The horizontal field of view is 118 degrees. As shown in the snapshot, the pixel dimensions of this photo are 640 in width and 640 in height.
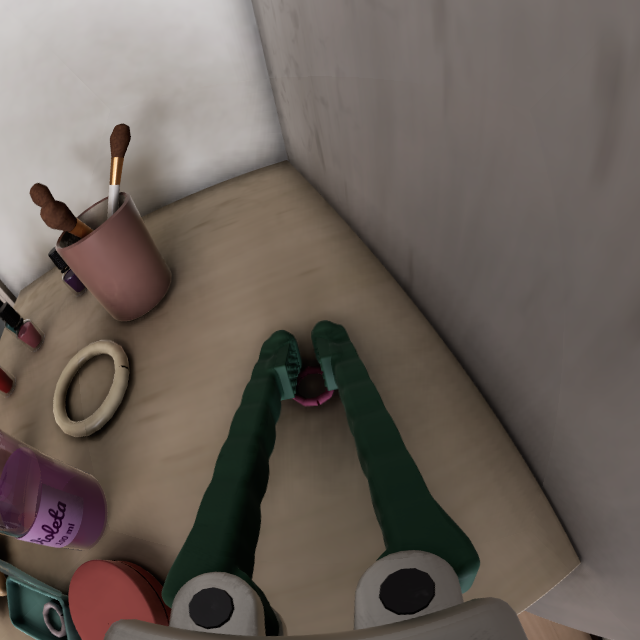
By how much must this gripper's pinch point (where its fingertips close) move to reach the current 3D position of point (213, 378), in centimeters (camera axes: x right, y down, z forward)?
(-5.8, 2.0, 0.9)

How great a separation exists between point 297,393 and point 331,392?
0.018m

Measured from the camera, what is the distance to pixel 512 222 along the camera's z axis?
0.090 metres

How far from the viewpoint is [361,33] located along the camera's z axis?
108mm

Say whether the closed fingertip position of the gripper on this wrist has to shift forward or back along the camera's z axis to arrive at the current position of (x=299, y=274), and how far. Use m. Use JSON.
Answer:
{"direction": "forward", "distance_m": 0.055}

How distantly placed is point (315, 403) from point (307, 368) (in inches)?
0.91

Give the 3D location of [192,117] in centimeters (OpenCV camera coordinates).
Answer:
(-15.2, -24.1, 29.3)

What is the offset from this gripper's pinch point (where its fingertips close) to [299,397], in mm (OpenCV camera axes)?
(-3, 25, -13)

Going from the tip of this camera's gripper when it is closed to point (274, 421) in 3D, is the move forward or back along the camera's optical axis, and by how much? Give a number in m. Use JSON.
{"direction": "back", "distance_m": 0.056}

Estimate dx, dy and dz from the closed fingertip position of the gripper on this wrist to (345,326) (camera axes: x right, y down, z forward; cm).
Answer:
(2.3, -1.2, 1.9)

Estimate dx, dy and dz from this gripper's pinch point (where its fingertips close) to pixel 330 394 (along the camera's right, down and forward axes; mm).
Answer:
(13, 23, -15)

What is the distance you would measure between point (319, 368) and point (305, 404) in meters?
0.023

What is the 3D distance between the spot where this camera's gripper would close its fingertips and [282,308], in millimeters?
47

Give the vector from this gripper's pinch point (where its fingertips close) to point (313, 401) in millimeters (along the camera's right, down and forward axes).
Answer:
(4, 26, -17)

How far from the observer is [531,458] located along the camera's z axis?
117mm

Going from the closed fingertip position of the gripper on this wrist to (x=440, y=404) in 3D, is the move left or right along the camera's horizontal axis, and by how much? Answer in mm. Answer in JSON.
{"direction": "right", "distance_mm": 71}

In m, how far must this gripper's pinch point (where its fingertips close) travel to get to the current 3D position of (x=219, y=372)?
0.058

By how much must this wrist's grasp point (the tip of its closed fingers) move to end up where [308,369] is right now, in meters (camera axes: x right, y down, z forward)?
(0.001, 0.012, -0.001)

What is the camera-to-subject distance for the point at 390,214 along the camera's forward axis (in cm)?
17.9

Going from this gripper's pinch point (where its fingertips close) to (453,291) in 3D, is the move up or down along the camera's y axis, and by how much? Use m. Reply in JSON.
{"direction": "up", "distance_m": 0.030}
